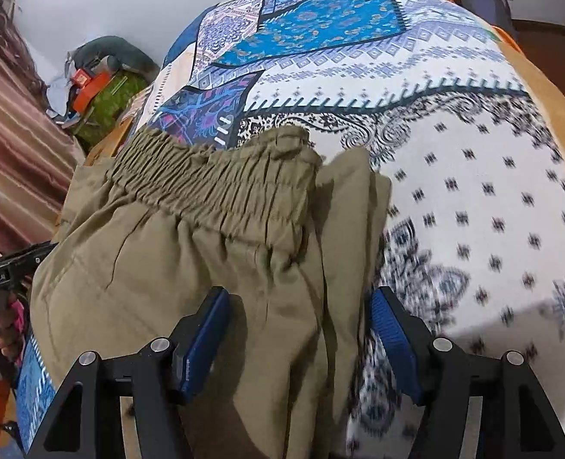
Which of the surface at (256, 370) and the surface at (401, 242) is at the greater distance from the camera?
a) the surface at (256, 370)
b) the surface at (401, 242)

b

If you stretched a string from the surface at (197, 104) straight to the surface at (256, 370), how long would it be?
a) 52 centimeters
b) 12 centimeters
c) 25 centimeters

c

What's the depth of the surface at (141, 244) in this frame?
a) 28 centimeters
b) 6 centimeters
c) 13 centimeters

c

From this vantage point, how far off is the surface at (495, 164)?
a) 3 centimeters
b) 6 centimeters
c) 10 centimeters

c

Give me the range from the camera to the surface at (147, 24).
a) 200 centimeters
b) 108 centimeters

b

At what distance from the camera does the surface at (155, 430) appear?
a) 4 centimeters
b) 7 centimeters

a

Estimate the distance between the camera and the surface at (197, 104).
a) 14 centimeters
b) 25 centimeters

b

